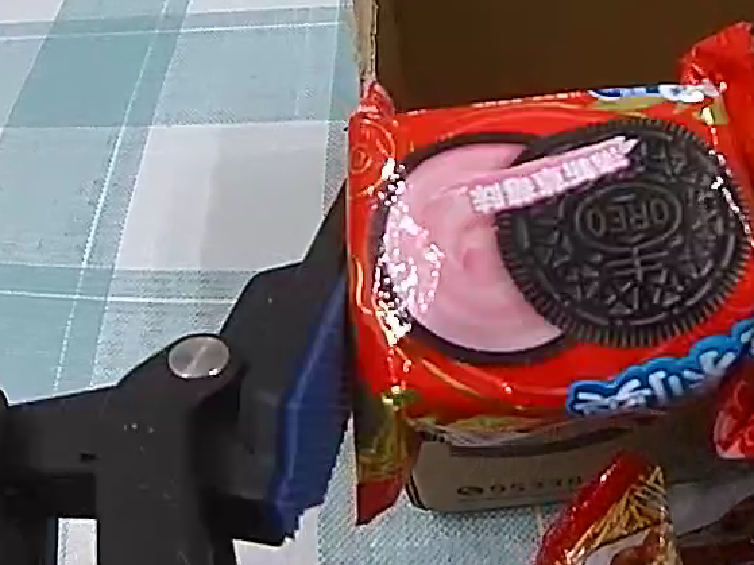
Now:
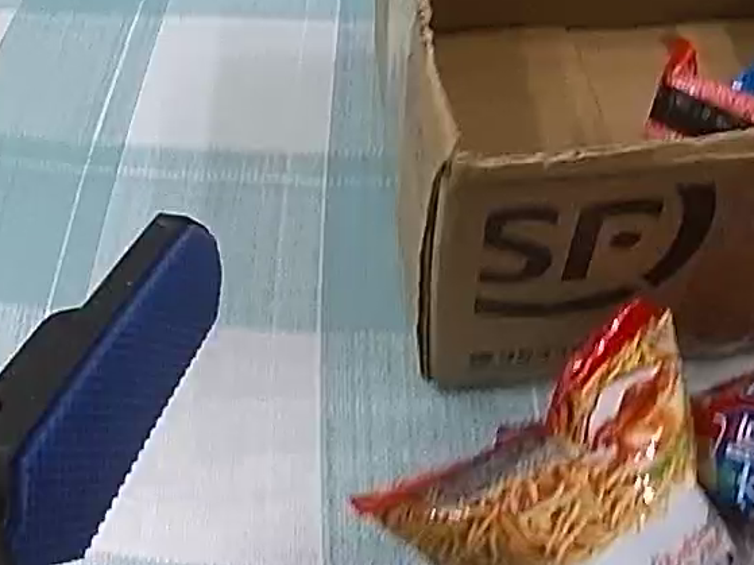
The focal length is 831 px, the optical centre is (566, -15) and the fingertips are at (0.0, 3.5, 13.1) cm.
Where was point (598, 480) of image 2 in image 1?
out of view
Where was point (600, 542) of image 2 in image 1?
out of view
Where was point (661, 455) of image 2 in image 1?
out of view
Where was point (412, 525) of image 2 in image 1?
out of view
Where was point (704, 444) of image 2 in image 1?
out of view
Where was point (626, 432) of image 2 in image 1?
out of view
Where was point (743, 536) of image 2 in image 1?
out of view
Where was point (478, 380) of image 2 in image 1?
[476, 508]
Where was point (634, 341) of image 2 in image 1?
[622, 502]
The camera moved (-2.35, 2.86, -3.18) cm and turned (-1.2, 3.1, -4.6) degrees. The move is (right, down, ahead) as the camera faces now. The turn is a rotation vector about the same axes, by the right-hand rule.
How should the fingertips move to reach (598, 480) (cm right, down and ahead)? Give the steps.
Same point in image 1: out of view, so can't triangulate
Depth ≈ 17.6 cm
Right of the camera ≈ 0.8 cm
Down from the camera ≈ 12.1 cm
From the fingertips = (right, down, depth) − fingertips = (0.8, 12.1, 17.6) − (0.0, 3.5, 13.1) = (0.8, 8.6, 4.5) cm
Between the fingers? no
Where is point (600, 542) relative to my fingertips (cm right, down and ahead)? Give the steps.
Same point in image 1: out of view, so can't triangulate
Depth ≈ 16.6 cm
Right of the camera ≈ 0.8 cm
Down from the camera ≈ 13.4 cm
From the fingertips = (right, down, depth) − fingertips = (0.8, 13.4, 16.6) − (0.0, 3.5, 13.1) = (0.8, 9.9, 3.5) cm
Between the fingers? no
